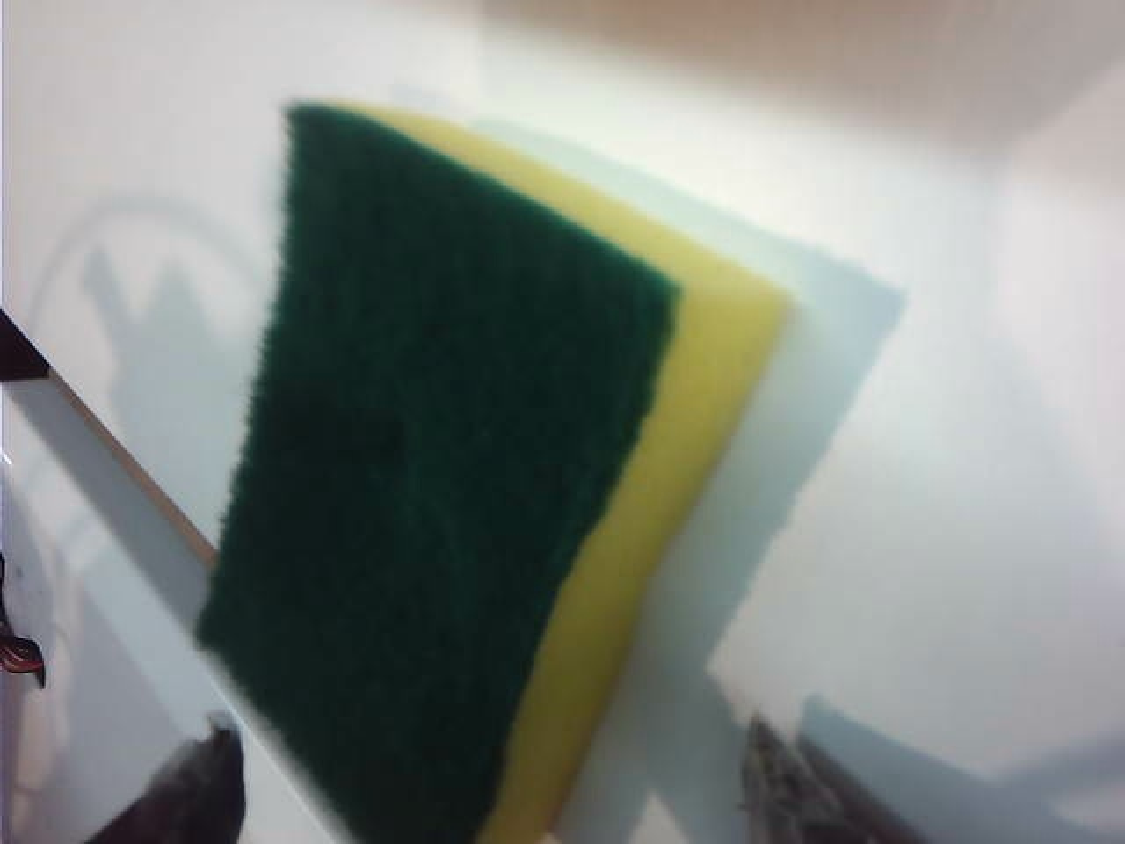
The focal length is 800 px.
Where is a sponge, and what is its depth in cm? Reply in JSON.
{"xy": [510, 370], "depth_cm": 9.3}
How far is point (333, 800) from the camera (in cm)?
12.7
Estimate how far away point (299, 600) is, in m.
0.129
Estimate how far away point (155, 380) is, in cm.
22.0
